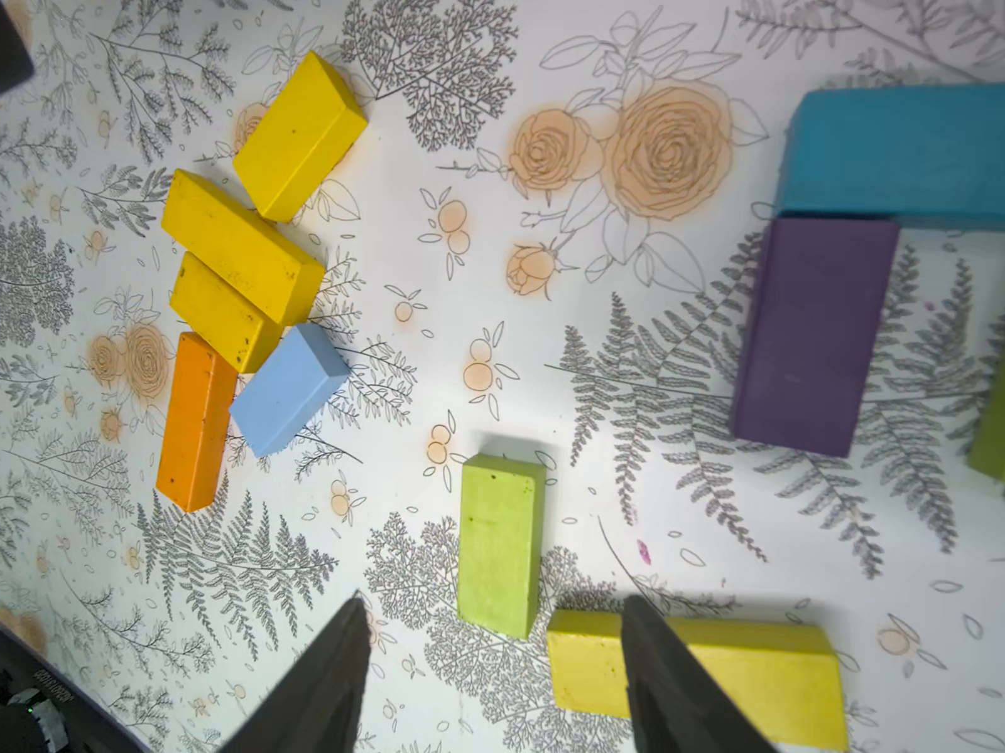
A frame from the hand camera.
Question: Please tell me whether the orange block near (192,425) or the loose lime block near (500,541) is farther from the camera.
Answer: orange block

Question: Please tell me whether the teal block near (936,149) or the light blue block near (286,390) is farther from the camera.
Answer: light blue block

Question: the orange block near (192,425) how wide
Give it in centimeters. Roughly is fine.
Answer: 3

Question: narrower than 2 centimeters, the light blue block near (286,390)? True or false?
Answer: False.

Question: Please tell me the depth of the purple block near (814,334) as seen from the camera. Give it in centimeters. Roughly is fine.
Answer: 12

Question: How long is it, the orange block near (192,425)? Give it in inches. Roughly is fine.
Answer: 3

